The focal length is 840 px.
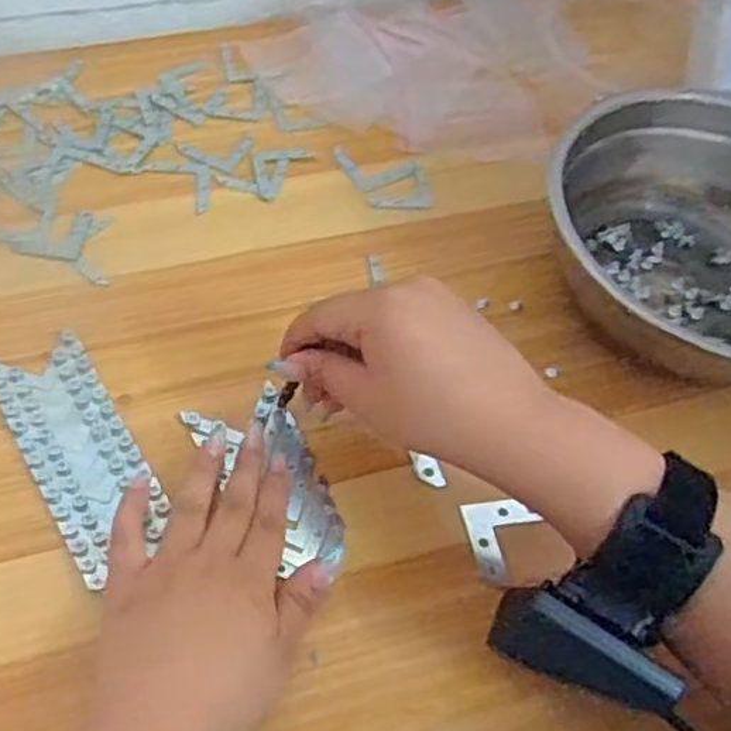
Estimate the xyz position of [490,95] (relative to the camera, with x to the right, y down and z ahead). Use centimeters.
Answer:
(7.8, -17.7, 59.6)

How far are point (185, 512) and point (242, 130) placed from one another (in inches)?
11.08

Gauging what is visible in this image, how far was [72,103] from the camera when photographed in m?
0.541

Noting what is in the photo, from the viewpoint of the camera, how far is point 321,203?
528mm

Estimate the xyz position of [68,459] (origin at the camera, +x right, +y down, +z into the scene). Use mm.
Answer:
(-149, 47, 399)

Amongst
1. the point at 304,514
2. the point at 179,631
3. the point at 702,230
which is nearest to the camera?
the point at 179,631

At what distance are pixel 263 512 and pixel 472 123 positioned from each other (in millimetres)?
317

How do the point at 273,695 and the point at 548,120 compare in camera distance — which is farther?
the point at 548,120

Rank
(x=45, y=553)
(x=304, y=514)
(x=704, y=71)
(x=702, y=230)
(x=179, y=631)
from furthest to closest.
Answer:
(x=704, y=71)
(x=702, y=230)
(x=304, y=514)
(x=45, y=553)
(x=179, y=631)

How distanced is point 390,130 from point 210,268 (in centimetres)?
16.1

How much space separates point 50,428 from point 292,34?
0.345 m

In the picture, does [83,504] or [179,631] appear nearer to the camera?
[179,631]

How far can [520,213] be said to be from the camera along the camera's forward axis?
0.510 metres

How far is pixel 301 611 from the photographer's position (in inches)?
14.22

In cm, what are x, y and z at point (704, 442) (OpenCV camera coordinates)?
(19.6, 4.8, 53.0)

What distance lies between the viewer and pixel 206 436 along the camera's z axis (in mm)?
418

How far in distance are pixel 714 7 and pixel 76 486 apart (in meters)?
0.550

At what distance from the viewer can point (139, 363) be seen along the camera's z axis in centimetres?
44.1

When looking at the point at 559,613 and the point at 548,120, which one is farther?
the point at 548,120

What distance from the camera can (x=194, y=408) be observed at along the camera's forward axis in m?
0.431

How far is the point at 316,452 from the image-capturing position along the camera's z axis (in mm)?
429

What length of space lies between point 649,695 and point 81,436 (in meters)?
0.281

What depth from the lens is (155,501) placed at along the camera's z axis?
0.394 meters
